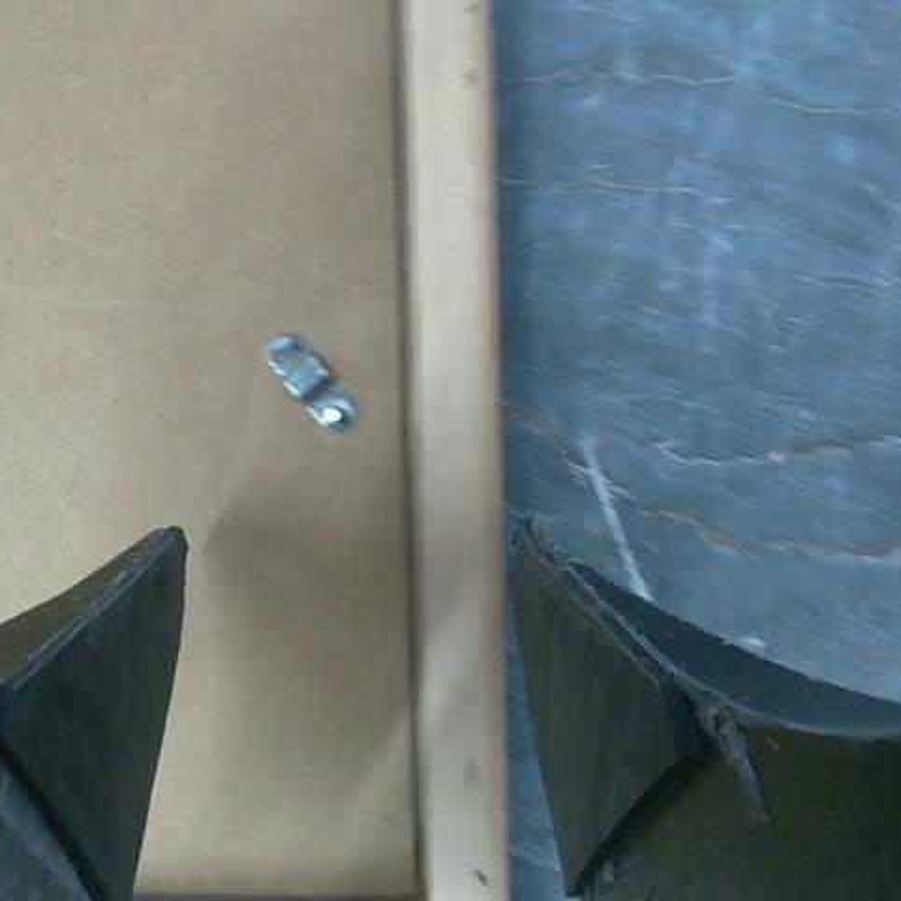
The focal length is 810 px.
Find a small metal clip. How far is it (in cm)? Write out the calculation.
Pixel: (306, 376)
Edge pixels: (270, 341), (352, 423)
Apparent size = sqrt((352 - 270)^2 + (423 - 341)^2) = 116 px
Actual size: about 2.3 cm
Distance = focal length * actual size / apparent size = 810 * 2.3 / 116 = 16.1 cm
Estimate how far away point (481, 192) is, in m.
0.153
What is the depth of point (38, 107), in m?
0.167
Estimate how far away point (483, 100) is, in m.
0.152
